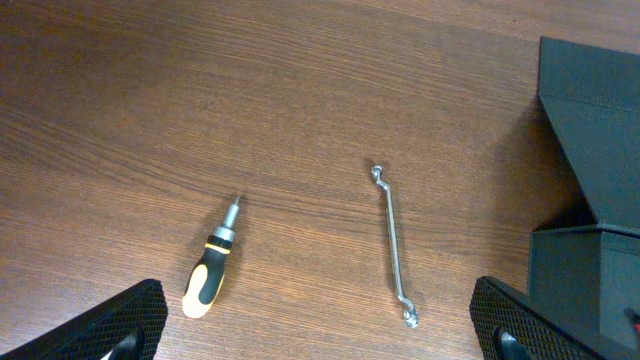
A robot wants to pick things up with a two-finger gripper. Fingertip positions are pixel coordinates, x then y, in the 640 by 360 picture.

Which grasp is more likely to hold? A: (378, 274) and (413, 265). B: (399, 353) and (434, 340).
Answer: A

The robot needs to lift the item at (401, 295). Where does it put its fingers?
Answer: [[378, 246], [405, 241]]

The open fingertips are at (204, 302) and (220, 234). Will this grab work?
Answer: No

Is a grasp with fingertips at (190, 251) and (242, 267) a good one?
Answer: Yes

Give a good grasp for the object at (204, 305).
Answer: [[195, 247], [240, 258]]

